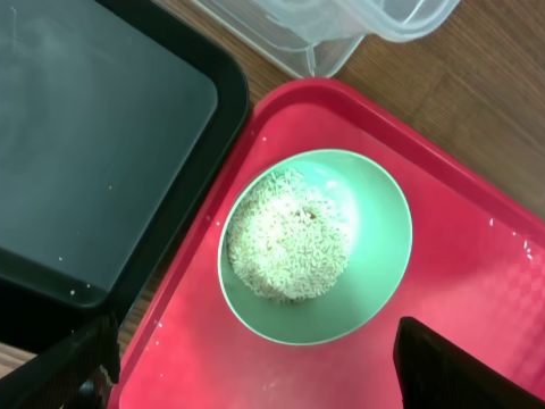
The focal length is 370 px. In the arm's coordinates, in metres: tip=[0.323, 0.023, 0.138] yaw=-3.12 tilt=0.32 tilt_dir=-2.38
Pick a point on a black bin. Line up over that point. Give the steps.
Black bin: at (43, 148)
Spot straight below the gripper: (204, 207)
Error right in the image ≈ -0.087 m
Error up in the image ≈ 0.036 m
Image right, in the arm's axes = (cos(yaw), sin(yaw)) = (cos(-3.12), sin(-3.12)) = (-1.000, -0.022)
Image up, in the arm's axes = (-sin(yaw), cos(yaw)) = (0.022, -1.000)
Move = error right · image right + error up · image up = -0.087 · (-1.000, -0.022) + 0.036 · (0.022, -1.000) = (0.088, -0.034) m
New position = tip + move = (0.323, 0.023) + (0.088, -0.034) = (0.411, -0.011) m
Length of the move = √(0.088² + (-0.034)²) = 0.094 m
Lined up already (within 0.02 m)? 0.094 ≥ 0.02, so no
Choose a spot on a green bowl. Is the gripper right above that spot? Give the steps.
Green bowl: at (379, 250)
Spot straight below the gripper: (204, 207)
Error right in the image ≈ 0.111 m
Error up in the image ≈ -0.029 m
Image right, in the arm's axes = (cos(yaw), sin(yaw)) = (cos(-3.12), sin(-3.12)) = (-1.000, -0.022)
Image up, in the arm's axes = (-sin(yaw), cos(yaw)) = (0.022, -1.000)
Move = error right · image right + error up · image up = 0.111 · (-1.000, -0.022) + (-0.029) · (0.022, -1.000) = (-0.112, 0.027) m
New position = tip + move = (0.323, 0.023) + (-0.112, 0.027) = (0.211, 0.050) m
Length of the move = √((-0.112)² + 0.027²) = 0.115 m
Lined up (within 0.02 m)? 0.115 ≥ 0.02, so no
